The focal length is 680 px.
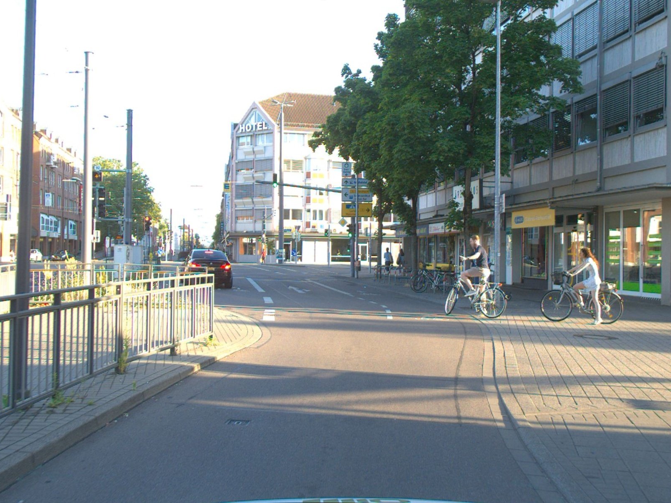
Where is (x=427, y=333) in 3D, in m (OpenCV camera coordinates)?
(1.69, 1.44, 12.42)

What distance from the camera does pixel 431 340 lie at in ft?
37.5

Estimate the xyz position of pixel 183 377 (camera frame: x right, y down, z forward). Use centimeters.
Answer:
(-169, 133, 747)

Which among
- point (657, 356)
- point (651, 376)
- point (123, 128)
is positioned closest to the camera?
point (651, 376)

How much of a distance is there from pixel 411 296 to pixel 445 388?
57.7 ft

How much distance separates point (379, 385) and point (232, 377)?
1.69 m

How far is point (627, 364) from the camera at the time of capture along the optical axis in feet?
31.2

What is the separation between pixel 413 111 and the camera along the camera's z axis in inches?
812

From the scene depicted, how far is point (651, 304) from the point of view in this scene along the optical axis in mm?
19789

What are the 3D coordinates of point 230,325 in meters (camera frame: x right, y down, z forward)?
(-1.96, 1.31, 12.68)

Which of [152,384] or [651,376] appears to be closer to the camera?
[152,384]

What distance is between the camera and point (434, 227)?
36.6 meters

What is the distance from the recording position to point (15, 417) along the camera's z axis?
17.6 ft

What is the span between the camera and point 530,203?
2471cm

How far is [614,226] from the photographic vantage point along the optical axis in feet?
77.4

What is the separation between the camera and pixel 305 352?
9746 mm

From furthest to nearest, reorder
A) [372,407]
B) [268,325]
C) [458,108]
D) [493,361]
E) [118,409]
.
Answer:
[458,108]
[268,325]
[493,361]
[372,407]
[118,409]

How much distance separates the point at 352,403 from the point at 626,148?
1862 cm

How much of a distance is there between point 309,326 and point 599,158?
14978mm

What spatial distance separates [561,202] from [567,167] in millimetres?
4140

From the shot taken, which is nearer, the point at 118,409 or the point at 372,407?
the point at 118,409

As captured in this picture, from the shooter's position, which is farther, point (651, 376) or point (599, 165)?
point (599, 165)

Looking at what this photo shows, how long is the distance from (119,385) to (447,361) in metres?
4.46
